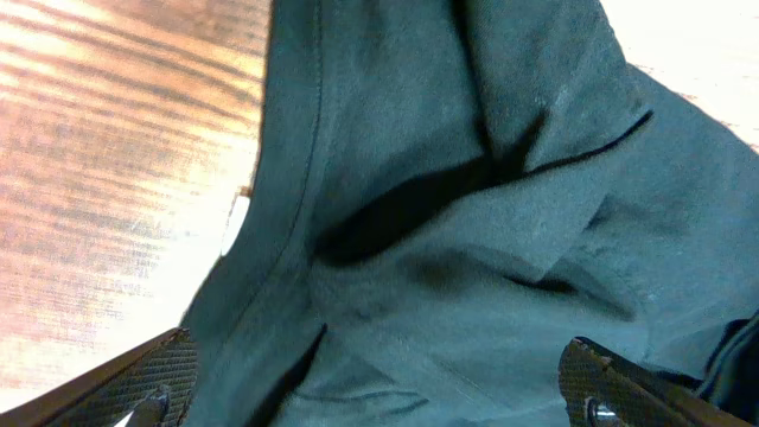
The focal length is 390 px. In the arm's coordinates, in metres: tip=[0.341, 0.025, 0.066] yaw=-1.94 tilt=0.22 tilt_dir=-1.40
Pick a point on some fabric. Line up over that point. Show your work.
Fabric: at (504, 206)
Where the gripper would land: (347, 237)
Offset right in the picture ≈ 0.055 m
Offset up in the picture ≈ 0.019 m
Picture right, in the arm's axes = (cos(yaw), sin(yaw)) = (cos(-1.94), sin(-1.94)) = (-0.361, -0.933)
Picture up, in the arm's axes = (-sin(yaw), cos(yaw)) = (0.933, -0.361)
Move = offset right * picture right + offset up * picture up = 0.055 * (-0.361, -0.933) + 0.019 * (0.933, -0.361) = (-0.002, -0.058) m
Target = tip + move = (0.341, 0.025) + (-0.002, -0.058) = (0.339, -0.033) m
Length of the move = sqrt((-0.002)^2 + (-0.058)^2) = 0.058 m
Lined up before moving (within 0.02 m)? 0.058 >= 0.02, so no
